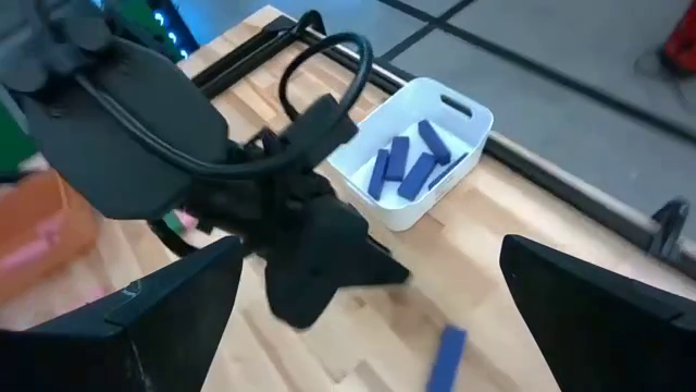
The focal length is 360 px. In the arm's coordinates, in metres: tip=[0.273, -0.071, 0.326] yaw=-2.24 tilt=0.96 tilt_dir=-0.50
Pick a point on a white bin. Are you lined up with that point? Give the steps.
White bin: at (416, 150)
Spot straight below the gripper: (428, 374)
Offset right in the image ~ 0.019 m (measured parallel to the ground, though from here the point appears left of the landing spot)
Offset up in the image ~ 0.300 m
Image right, in the arm's axes = (cos(yaw), sin(yaw)) = (cos(-2.24), sin(-2.24)) = (-0.620, -0.784)
Image up, in the arm's axes = (-sin(yaw), cos(yaw)) = (0.784, -0.620)
Move = offset right * image right + offset up * image up = 0.019 * (-0.620, -0.784) + 0.300 * (0.784, -0.620) = (0.223, -0.201) m
Goal = tip + move = (0.273, -0.071) + (0.223, -0.201) = (0.496, -0.272) m
Length of the move = sqrt(0.223**2 + (-0.201)**2) = 0.300 m
Lined up (within 0.02 m)? 0.300 >= 0.02, so no
